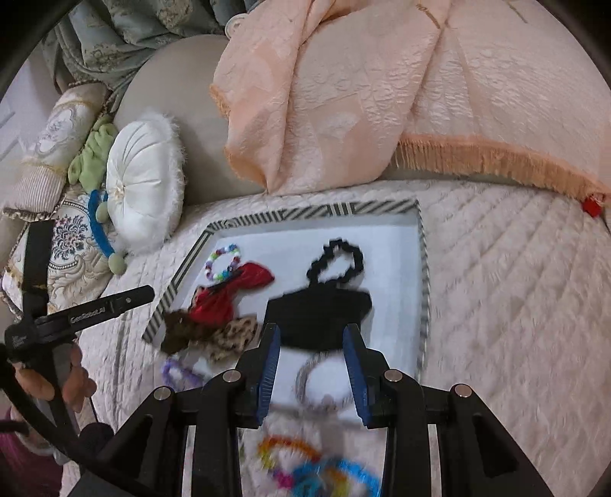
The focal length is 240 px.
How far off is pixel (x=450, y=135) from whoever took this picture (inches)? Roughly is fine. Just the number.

9

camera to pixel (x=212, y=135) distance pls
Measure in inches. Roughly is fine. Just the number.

17

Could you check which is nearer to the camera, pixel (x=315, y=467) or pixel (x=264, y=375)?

pixel (x=264, y=375)

